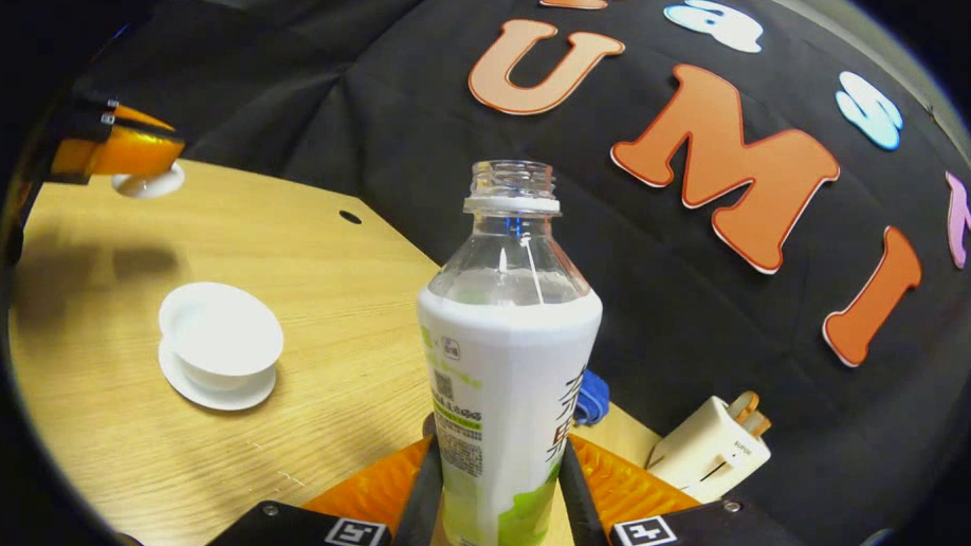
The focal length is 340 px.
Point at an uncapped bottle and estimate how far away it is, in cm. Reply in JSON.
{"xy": [505, 367], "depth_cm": 7.6}
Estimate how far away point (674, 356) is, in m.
0.481
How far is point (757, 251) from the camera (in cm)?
40.2
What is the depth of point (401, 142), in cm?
64.6
